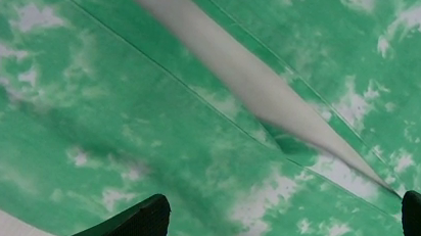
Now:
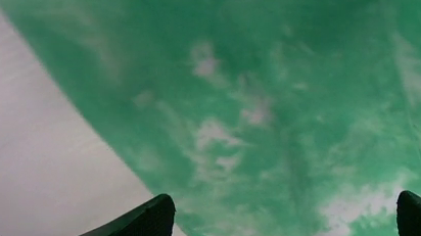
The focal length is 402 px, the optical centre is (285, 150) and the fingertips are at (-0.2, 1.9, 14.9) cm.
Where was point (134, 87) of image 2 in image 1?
[48, 190]
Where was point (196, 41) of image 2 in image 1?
[68, 147]
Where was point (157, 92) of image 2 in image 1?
[64, 187]
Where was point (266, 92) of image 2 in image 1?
[136, 156]
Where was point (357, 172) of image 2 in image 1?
[238, 180]
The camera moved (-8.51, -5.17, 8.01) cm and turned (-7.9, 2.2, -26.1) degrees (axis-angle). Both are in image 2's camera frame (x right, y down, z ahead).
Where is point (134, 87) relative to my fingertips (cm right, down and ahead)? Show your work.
Same point in image 1: (48, 190)
Lens distortion: small
With the camera's turn undone = (48, 190) rotated by (7.9, -2.2, 26.1) degrees = (43, 21)
Disparity in x = 43 - 134 = -91 px
Pixels from centre = 43 - 285 = -242 px
Depth = (focal length * move right - pixels from centre * move ahead) / disparity = (402 * (-8.51) - (-242) * 8.01) / (-91) = (-3421.02 - (-1938.42)) / (-91) = -1482.6 / (-91) = 16.3 cm
Right of the camera = (x - centre x) * depth / focal length = (134 - 285) * 16.3 / 402 = -6.1 cm
Down from the camera = (y - centre y) * depth / focal length = (87 - 150) * 16.3 / 402 = -2.6 cm
Offset = (right, down, depth) - fingertips = (-6.1, -2.6, 16.3) - (-0.2, 1.9, 14.9) = (-5.9, -4.5, 1.4) cm
Between the fingers? no
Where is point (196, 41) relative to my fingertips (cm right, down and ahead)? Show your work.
Same point in image 1: (68, 147)
Lens distortion: small
With the camera's turn undone = (68, 147) rotated by (7.9, -2.2, 26.1) degrees = (79, -12)
Disparity in x = 79 - 196 = -117 px
Pixels from centre = 79 - 285 = -206 px
Depth = (focal length * move right - pixels from centre * move ahead) / disparity = (402 * (-8.51) - (-206) * 8.01) / (-117) = (-3421.02 - (-1650.06)) / (-117) = -1770.96 / (-117) = 15.1 cm
Right of the camera = (x - centre x) * depth / focal length = (196 - 285) * 15.1 / 402 = -3.3 cm
Down from the camera = (y - centre y) * depth / focal length = (41 - 150) * 15.1 / 402 = -4.1 cm
Offset = (right, down, depth) - fingertips = (-3.3, -4.1, 15.1) - (-0.2, 1.9, 14.9) = (-3.1, -6.0, 0.2) cm
Between the fingers? no
